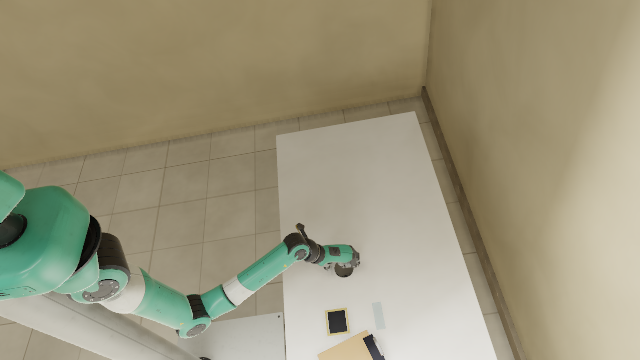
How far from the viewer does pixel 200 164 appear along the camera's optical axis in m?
2.896

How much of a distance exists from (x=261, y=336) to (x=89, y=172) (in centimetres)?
199.7

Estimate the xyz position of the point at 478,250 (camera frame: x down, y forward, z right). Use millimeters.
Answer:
(378, 2193, 849)

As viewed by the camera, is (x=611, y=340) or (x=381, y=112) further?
(x=381, y=112)

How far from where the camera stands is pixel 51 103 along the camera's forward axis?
8.840 feet

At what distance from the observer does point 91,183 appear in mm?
2945

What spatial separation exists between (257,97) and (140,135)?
3.082 ft

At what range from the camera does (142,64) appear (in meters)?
2.522

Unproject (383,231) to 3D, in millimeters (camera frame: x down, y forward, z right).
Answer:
(194, 1545, 240)

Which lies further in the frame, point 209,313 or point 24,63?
point 24,63

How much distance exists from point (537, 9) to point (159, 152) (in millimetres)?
2581

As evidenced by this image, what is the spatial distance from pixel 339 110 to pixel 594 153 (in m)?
2.046

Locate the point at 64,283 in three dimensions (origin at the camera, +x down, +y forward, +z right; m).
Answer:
(0.191, 0.754, -0.471)

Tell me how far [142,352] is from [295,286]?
1.736 feet

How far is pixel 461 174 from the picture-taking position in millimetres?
2362

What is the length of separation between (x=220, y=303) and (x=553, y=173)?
1.121m

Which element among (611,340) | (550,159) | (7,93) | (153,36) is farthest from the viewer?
(7,93)

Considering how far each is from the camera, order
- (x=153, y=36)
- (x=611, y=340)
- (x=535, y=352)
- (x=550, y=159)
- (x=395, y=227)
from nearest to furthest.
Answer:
(x=611, y=340)
(x=550, y=159)
(x=395, y=227)
(x=535, y=352)
(x=153, y=36)

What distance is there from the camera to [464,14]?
6.177 feet

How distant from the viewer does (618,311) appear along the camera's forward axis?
3.612 feet

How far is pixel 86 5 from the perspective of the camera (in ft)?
7.188

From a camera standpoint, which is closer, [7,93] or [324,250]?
[324,250]

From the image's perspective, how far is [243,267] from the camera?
238.6 cm
